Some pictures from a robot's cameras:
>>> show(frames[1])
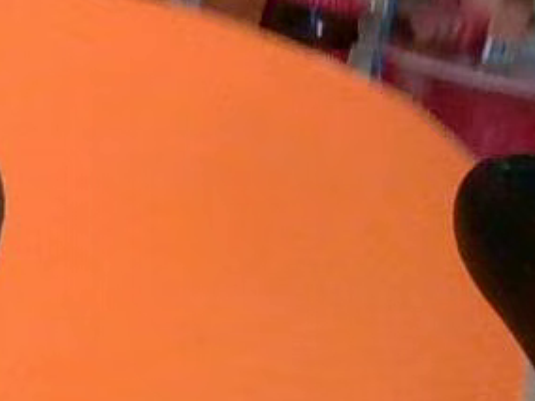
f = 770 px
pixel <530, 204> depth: 3.6 in.
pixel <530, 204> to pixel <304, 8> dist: 16.1 in.
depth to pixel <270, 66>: 12.0 in.
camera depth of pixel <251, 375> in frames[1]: 7.2 in.
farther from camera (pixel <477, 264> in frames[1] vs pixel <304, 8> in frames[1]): Pixel <304, 8> in frames[1].
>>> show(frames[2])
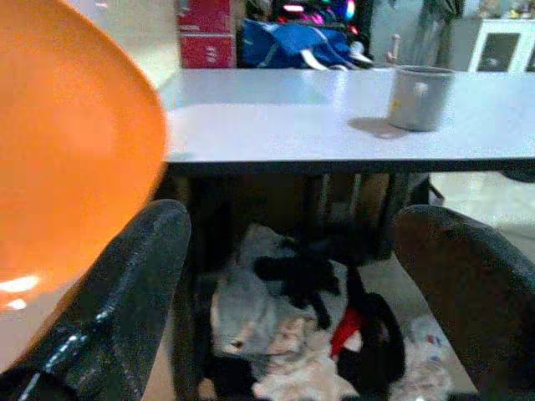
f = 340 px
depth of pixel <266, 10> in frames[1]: 19.9 in.
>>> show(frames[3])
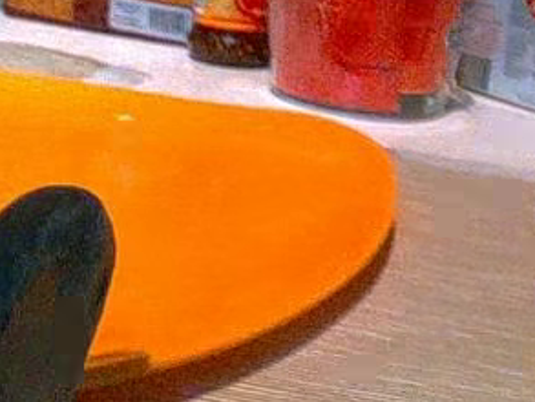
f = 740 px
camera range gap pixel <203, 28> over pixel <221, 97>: 3.1 in.
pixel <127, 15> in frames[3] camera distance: 21.0 in.
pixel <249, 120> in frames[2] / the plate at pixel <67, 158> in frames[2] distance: 11.0 in.
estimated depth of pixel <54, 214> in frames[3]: 3.5 in.
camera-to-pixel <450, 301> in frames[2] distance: 3.1 in.
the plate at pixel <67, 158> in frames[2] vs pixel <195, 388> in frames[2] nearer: The plate at pixel <67, 158> in frames[2].
